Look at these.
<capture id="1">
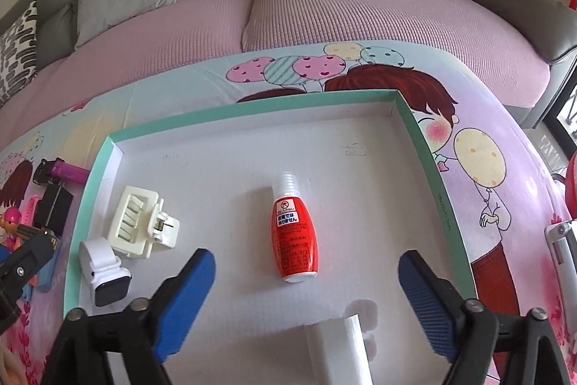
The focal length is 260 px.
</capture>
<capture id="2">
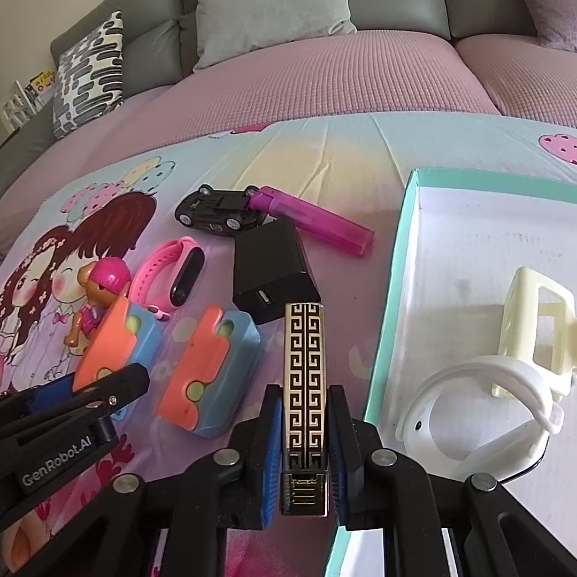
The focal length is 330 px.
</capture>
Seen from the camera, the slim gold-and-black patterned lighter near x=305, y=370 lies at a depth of 12 centimeters.
